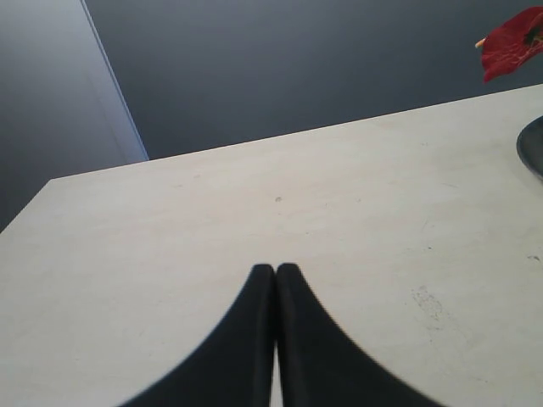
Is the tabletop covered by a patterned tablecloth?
No, the tabletop is bare.
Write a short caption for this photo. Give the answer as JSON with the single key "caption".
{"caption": "A mostly bare, pale wooden tabletop with a red object and a dark rounded item at the right edge"}
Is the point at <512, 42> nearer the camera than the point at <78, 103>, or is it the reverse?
the point at <512, 42>
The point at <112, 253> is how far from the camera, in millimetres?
504 millimeters
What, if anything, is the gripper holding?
The gripper isn't holding anything.
